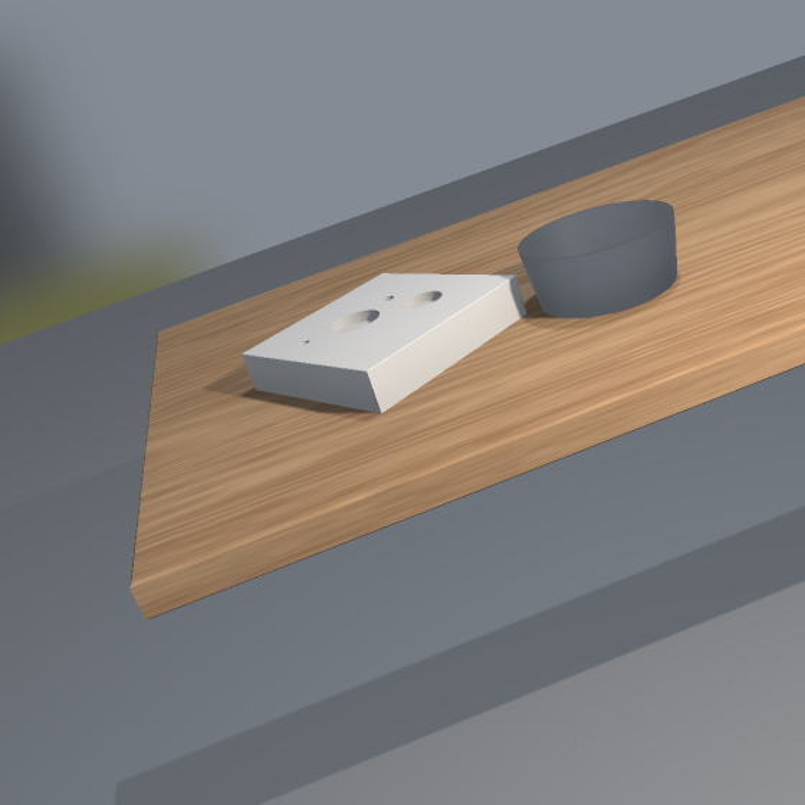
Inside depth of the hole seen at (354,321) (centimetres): 1.0 cm
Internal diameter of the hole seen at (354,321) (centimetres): 4.8 cm
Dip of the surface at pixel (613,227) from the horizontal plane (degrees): 83°
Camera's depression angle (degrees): 23°
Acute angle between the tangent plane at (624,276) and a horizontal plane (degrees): 82°
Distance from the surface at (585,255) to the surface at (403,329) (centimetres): 16.1 cm
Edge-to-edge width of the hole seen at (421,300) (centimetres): 3.8 cm
